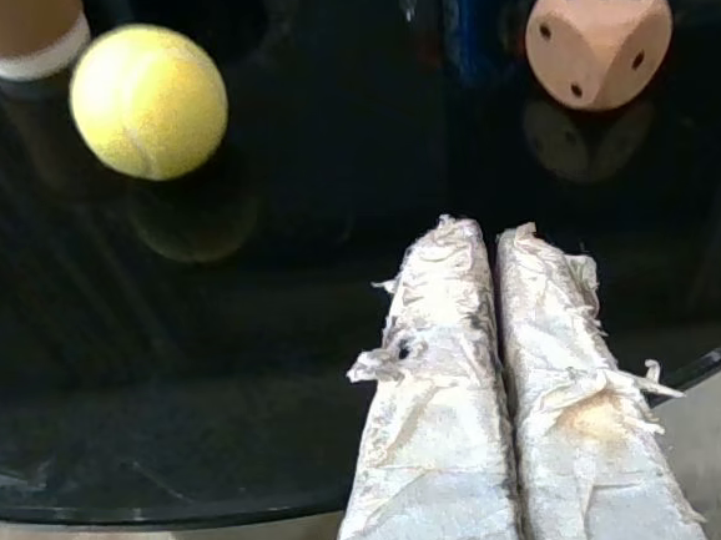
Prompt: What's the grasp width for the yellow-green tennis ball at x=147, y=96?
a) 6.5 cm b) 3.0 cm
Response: a) 6.5 cm

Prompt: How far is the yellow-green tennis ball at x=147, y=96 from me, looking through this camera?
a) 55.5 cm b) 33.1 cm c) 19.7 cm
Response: b) 33.1 cm

